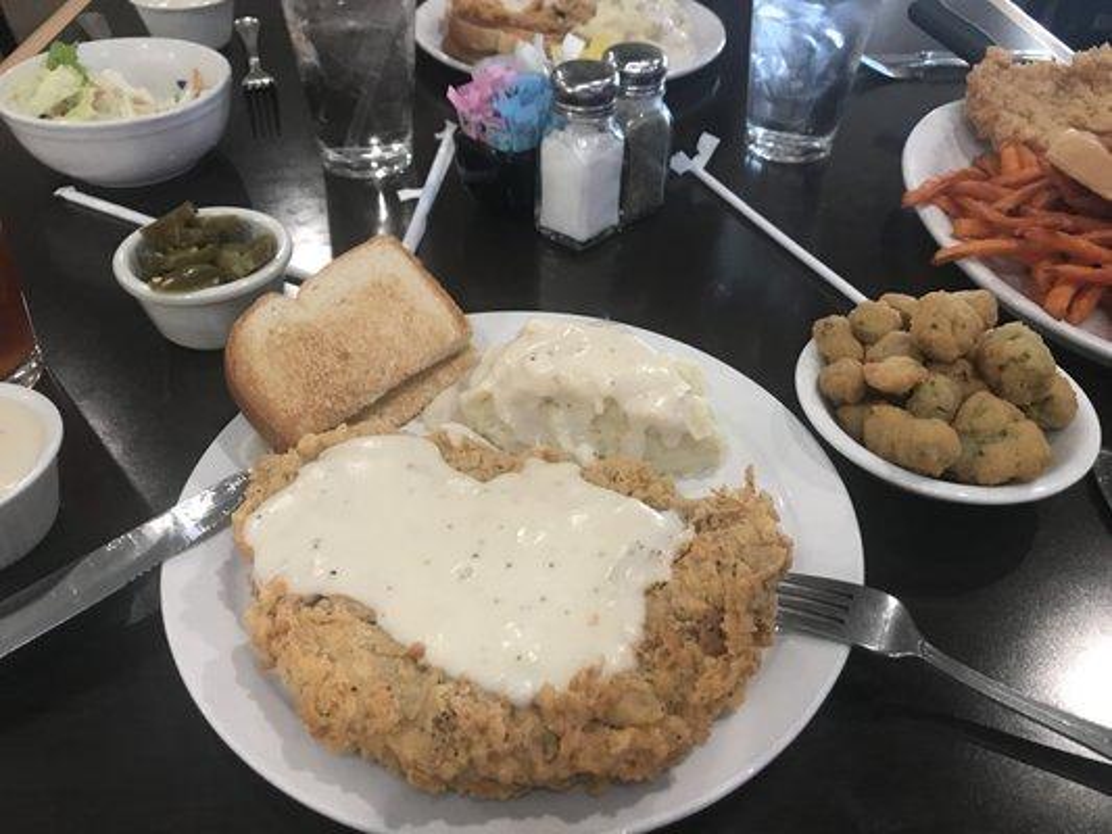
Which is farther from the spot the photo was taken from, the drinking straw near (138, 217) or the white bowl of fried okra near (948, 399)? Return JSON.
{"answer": "drinking straw"}
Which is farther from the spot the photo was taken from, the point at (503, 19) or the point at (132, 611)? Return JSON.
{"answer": "point at (503, 19)"}
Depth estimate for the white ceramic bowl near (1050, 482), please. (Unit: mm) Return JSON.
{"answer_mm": 579}
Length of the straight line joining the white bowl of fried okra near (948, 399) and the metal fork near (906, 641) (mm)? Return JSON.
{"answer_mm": 112}
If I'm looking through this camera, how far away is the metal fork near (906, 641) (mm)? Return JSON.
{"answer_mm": 535}
